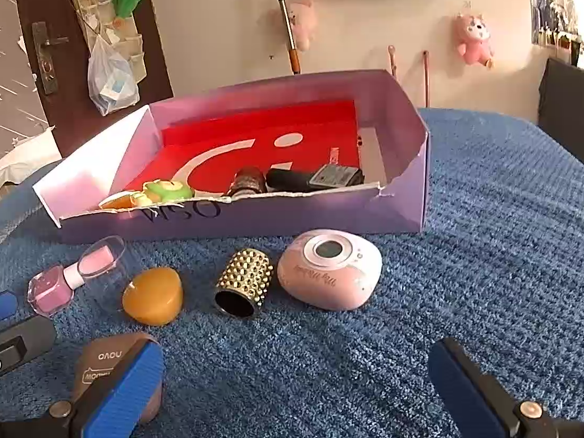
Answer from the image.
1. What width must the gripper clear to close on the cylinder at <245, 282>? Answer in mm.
Close to 25 millimeters.
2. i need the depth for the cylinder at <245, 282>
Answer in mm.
Somewhere near 155 millimeters.
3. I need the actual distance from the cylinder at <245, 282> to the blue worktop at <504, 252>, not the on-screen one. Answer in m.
It comes to 0.15 meters.
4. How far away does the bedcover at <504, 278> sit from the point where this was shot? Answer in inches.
I'd say 6 inches.
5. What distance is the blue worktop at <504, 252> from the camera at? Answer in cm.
About 17 centimeters from the camera.
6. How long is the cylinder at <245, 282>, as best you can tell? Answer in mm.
Estimated 37 millimeters.
